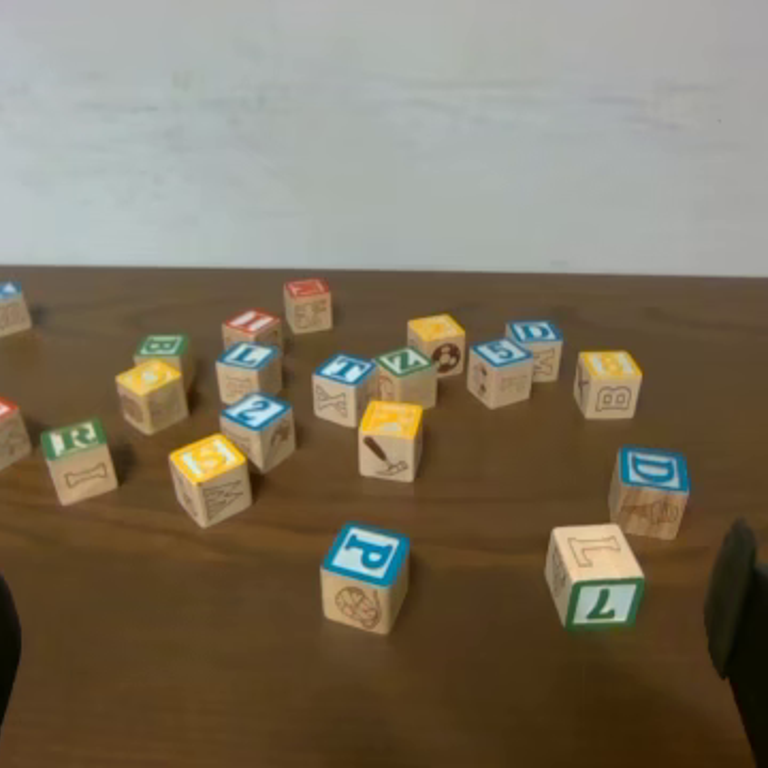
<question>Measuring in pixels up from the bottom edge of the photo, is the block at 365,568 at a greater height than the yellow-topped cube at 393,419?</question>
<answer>no</answer>
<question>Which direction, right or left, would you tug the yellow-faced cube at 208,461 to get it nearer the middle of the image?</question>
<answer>right</answer>
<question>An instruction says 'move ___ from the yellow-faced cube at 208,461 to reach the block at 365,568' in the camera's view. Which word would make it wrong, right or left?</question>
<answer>left</answer>
